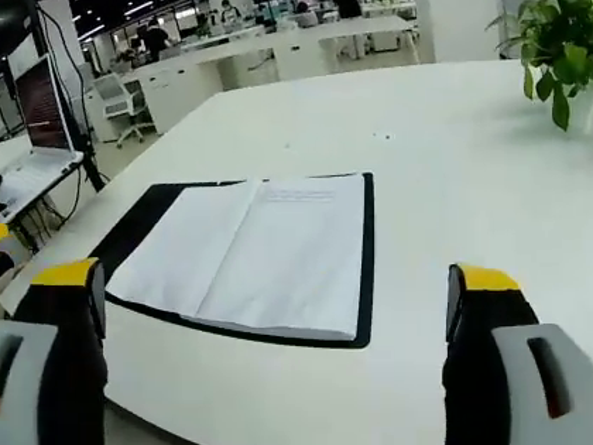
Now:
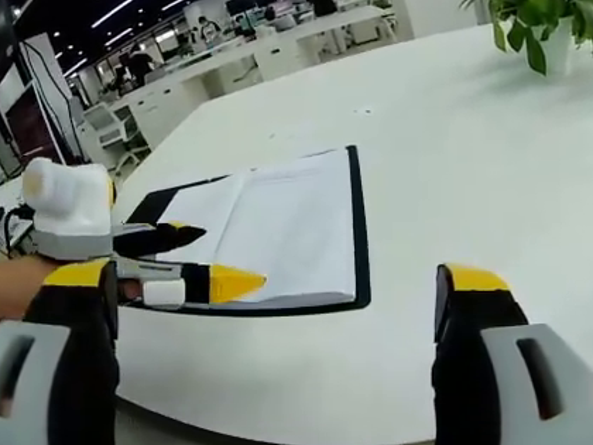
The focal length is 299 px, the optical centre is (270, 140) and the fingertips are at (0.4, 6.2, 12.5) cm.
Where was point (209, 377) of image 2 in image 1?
[205, 395]
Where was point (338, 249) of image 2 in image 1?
[344, 285]
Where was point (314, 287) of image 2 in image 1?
[318, 322]
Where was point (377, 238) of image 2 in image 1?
[383, 278]
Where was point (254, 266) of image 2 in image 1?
[260, 289]
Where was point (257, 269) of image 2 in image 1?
[262, 293]
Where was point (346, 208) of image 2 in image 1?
[357, 242]
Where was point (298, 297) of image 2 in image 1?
[301, 329]
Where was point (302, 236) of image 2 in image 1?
[311, 265]
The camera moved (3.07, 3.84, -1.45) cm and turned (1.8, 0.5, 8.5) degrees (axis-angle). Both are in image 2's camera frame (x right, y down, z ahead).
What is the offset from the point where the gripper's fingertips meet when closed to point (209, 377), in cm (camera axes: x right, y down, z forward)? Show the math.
Match in image 1: (205, 395)
Lens distortion: too large to triangulate
Depth by eye ~ 22.2 cm
Right of the camera ~ -6.0 cm
Down from the camera ~ 23.4 cm
From the fingertips = (right, down, depth) - fingertips = (-6.0, 23.4, 22.2) - (0.4, 6.2, 12.5) = (-6.4, 17.2, 9.7) cm
Between the fingers? no
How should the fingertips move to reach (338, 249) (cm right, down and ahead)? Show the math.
Match in image 1: (344, 285)
Lens distortion: too large to triangulate
Depth by eye ~ 31.1 cm
Right of the camera ~ 7.6 cm
Down from the camera ~ 12.1 cm
From the fingertips = (right, down, depth) - fingertips = (7.6, 12.1, 31.1) - (0.4, 6.2, 12.5) = (7.2, 5.9, 18.6) cm
Between the fingers? no
